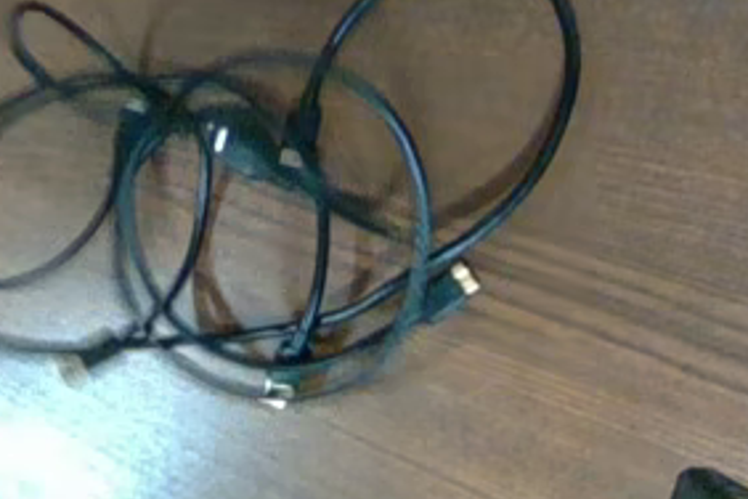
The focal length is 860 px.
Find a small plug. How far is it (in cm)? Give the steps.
Position in the image: (454, 285)
Endpoints: (422, 315), (472, 271)
Size in pixels = √((472 - 422)² + (315 - 271)²) = 67 px
Physical size ≈ 2.8 cm
Depth = focal length × physical size / size in pixels = 860 × 2.8 / 67 = 35.9 cm
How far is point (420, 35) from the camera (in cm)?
37.3
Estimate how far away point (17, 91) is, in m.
0.535
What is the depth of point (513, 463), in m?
0.333
